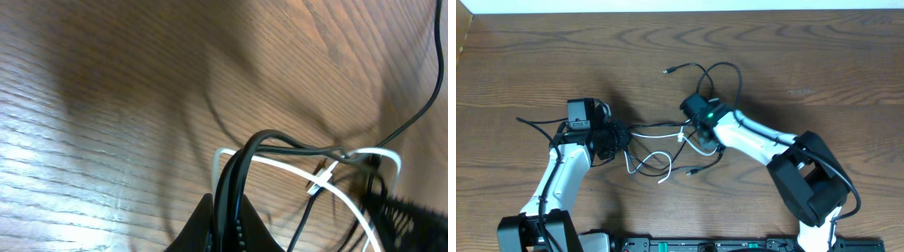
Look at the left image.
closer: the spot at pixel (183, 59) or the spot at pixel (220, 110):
the spot at pixel (183, 59)
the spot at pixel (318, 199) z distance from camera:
9.2 inches
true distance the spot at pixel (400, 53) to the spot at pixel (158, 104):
10.4 inches
